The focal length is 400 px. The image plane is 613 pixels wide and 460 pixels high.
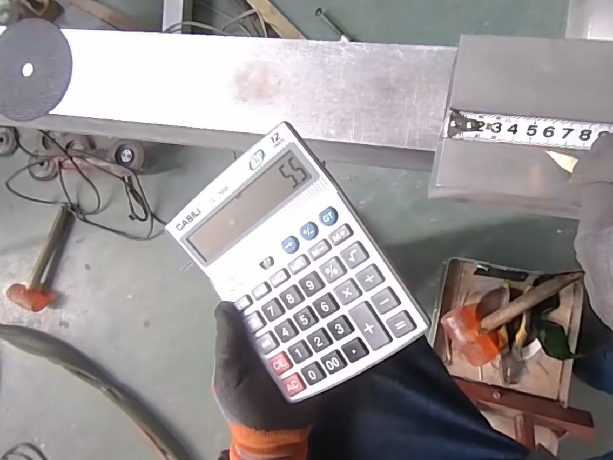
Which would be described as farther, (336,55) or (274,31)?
(274,31)

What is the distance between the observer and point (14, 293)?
1.076 meters

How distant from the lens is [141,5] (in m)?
1.114

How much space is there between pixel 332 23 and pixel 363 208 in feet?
1.436

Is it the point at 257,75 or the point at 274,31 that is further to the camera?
the point at 274,31

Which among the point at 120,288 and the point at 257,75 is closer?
the point at 257,75

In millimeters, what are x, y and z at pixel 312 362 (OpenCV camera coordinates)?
(5, 110, 331)

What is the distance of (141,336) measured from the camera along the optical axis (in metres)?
1.016

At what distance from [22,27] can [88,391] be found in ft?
2.842

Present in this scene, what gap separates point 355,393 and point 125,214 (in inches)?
32.99

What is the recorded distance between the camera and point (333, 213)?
31.1cm

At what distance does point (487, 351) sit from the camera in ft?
2.374

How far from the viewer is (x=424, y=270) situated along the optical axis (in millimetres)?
895

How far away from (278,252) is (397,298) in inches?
4.03

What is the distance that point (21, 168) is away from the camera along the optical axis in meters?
1.125

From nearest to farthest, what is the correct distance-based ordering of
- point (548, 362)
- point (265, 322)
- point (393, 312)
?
1. point (393, 312)
2. point (265, 322)
3. point (548, 362)

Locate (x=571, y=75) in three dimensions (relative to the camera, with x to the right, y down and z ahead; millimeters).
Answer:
(163, -94, 248)

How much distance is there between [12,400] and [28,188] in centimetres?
56.8

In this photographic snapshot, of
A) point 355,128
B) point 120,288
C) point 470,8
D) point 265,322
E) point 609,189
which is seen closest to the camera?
point 609,189

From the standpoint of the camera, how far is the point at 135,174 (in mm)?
952

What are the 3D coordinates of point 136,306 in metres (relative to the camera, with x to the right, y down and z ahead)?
(-0.435, 0.197, 1.029)

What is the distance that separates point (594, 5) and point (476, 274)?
0.548 metres

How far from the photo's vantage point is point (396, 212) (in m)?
0.915
